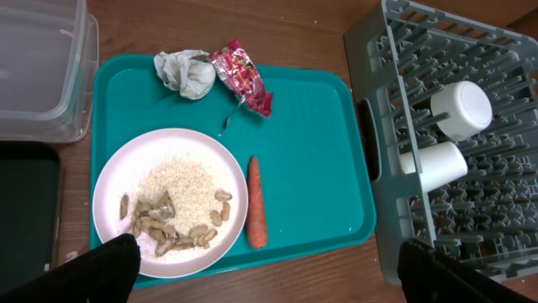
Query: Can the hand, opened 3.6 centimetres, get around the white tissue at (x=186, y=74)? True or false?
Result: False.
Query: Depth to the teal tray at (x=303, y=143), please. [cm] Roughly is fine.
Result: 46 centimetres.
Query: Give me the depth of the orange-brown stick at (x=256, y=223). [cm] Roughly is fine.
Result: 37 centimetres.
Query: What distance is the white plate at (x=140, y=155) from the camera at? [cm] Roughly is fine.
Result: 35 centimetres.
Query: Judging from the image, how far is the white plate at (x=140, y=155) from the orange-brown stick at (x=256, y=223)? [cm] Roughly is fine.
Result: 18 centimetres.
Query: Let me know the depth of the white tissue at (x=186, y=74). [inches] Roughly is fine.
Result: 14 inches.
